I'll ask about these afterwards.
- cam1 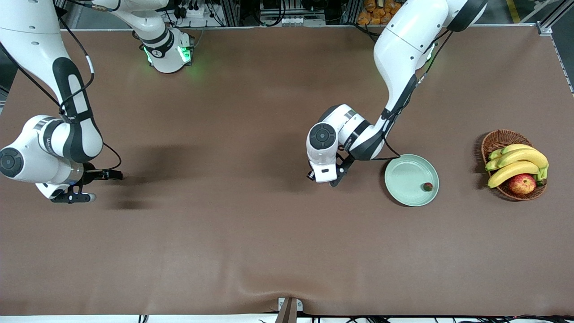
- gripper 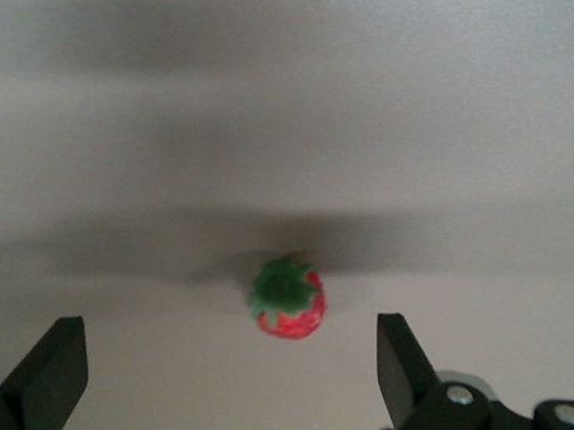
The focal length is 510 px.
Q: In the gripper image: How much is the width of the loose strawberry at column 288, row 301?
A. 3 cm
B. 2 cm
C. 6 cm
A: A
